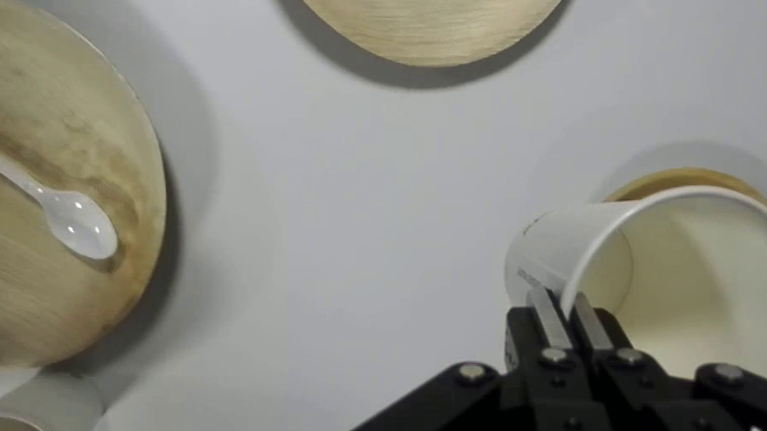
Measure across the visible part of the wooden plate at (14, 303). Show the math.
Actual span ≈ 23.9 cm
Opposite edges: (36, 9), (36, 365)
Apparent span = 365 - 9 = 356 px
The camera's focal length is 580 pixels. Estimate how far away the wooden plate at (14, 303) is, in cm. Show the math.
Depth = focal length * actual span / apparent span = 580 * 23.9 / 356 = 38.9 cm
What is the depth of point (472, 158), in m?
0.46
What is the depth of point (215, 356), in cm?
46.0
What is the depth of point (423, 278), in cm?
47.6
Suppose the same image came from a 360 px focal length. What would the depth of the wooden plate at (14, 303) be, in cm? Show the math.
Depth = focal length * actual span / apparent span = 360 * 23.9 / 356 = 24.2 cm
